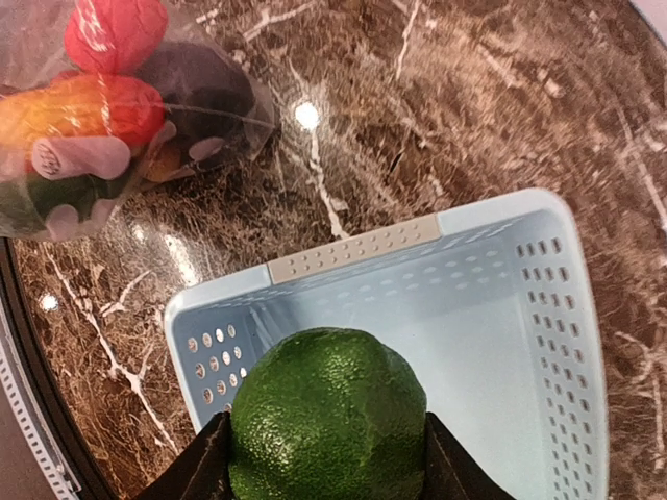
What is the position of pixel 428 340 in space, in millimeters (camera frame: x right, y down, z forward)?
(70, 59, 225)

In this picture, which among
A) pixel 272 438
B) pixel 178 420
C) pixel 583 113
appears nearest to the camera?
pixel 272 438

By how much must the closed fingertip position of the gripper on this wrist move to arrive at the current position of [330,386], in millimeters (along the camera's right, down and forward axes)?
(1, -21, -16)

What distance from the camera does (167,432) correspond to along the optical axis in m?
0.259

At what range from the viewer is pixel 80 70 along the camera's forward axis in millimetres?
150

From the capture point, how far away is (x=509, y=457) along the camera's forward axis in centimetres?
20.9

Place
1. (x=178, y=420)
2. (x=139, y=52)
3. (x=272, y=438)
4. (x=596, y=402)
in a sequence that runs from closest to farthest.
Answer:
(x=272, y=438)
(x=596, y=402)
(x=139, y=52)
(x=178, y=420)

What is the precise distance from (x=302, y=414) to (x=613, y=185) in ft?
0.905

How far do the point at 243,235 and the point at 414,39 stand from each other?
20.1 cm

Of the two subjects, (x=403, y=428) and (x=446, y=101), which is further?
(x=446, y=101)

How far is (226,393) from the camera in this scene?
0.194 m

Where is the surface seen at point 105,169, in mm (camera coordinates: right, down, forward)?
(-121, -45, 170)

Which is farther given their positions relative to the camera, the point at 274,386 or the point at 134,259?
the point at 134,259

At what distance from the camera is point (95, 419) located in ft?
0.897

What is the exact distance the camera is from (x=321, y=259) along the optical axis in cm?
15.8

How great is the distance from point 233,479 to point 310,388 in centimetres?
3.2

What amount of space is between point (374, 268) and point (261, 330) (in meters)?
0.092

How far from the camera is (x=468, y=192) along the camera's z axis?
22.8 cm

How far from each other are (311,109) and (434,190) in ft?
0.349

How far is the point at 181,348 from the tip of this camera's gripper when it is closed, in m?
0.108

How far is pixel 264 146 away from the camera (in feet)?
0.836

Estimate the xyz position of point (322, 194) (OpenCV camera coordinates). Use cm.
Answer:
(-0.1, -3.9, 24.5)

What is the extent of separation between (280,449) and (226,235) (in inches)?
8.00

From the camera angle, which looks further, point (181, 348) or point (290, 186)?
point (290, 186)

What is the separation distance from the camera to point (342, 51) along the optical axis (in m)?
0.248

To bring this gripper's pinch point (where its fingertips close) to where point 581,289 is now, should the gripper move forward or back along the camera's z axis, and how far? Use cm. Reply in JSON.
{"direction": "forward", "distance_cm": 4.4}

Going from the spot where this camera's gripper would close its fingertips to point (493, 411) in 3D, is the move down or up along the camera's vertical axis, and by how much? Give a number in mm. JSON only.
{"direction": "down", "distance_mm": 61}
